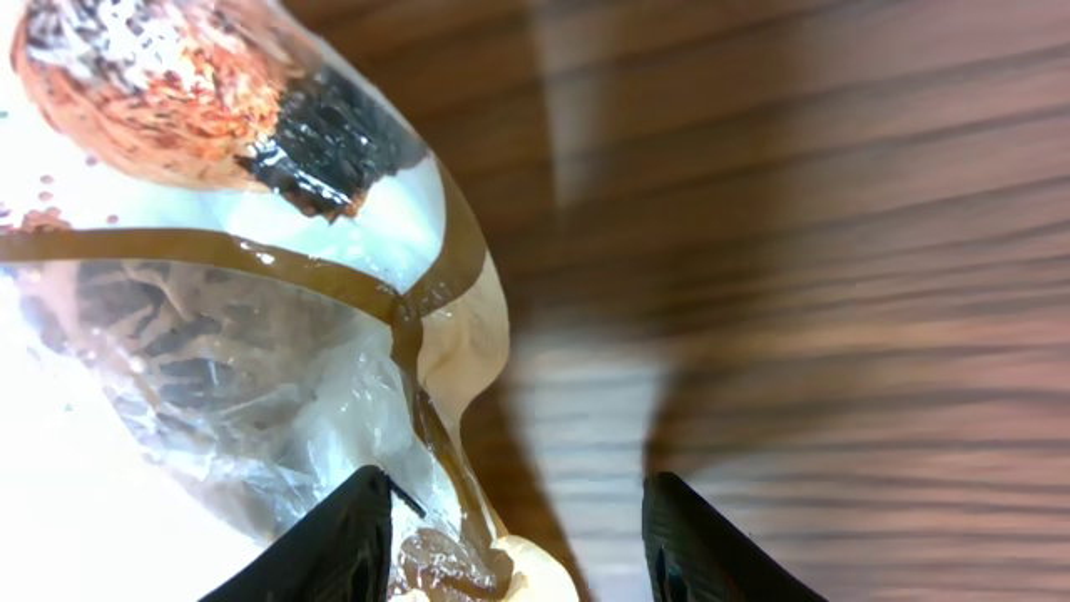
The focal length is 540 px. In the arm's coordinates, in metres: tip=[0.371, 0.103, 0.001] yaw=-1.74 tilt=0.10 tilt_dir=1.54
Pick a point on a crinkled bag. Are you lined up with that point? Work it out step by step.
Crinkled bag: at (254, 348)
Going straight down, the gripper lands at: (534, 460)
Gap right in the picture ≈ -0.045 m
Gap up in the picture ≈ 0.027 m
Picture right, in the arm's axes = (cos(yaw), sin(yaw)) = (cos(-1.74), sin(-1.74)) = (-0.168, -0.986)
Picture up, in the arm's axes = (-sin(yaw), cos(yaw)) = (0.986, -0.168)
Move = gap right × picture right + gap up × picture up = -0.045 × (-0.168, -0.986) + 0.027 × (0.986, -0.168) = (0.034, 0.040) m
New position = tip + move = (0.371, 0.103) + (0.034, 0.040) = (0.405, 0.143) m
Distance to move = √(0.034² + 0.040²) = 0.052 m
Lined up (within 0.02 m)? 0.052 ≥ 0.02, so no
